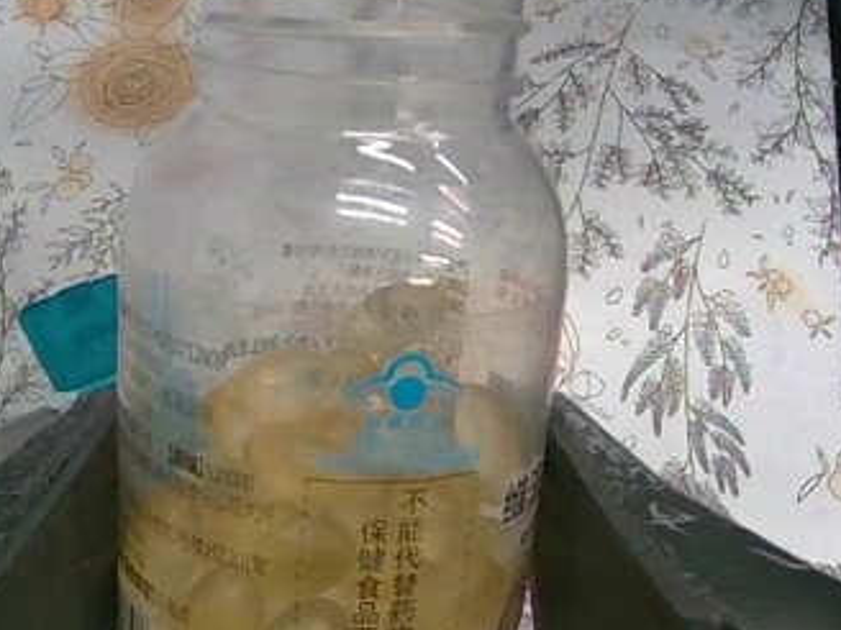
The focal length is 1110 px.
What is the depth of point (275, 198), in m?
0.104
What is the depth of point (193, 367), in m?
0.109
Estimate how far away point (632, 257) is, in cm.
33.8
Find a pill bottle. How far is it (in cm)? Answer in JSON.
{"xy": [339, 242], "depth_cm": 10.4}
